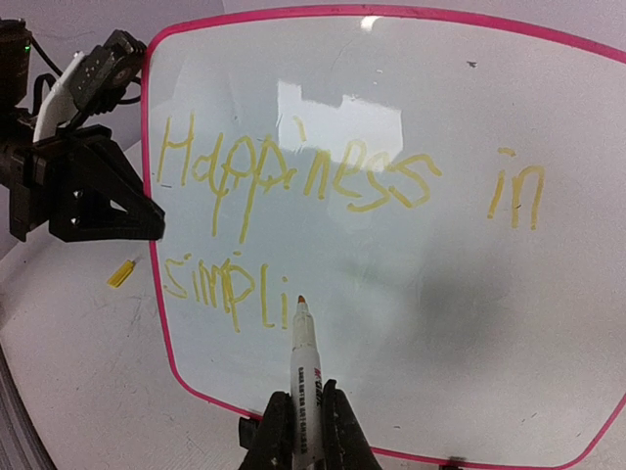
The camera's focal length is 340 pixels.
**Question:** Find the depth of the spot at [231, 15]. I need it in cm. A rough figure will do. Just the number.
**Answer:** 15

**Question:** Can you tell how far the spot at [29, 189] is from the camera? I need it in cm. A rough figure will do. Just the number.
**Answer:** 16

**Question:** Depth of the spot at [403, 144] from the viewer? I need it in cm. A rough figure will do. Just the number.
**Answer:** 15

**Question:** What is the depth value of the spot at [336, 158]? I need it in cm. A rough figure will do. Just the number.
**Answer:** 16

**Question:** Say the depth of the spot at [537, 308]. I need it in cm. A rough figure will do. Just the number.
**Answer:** 15

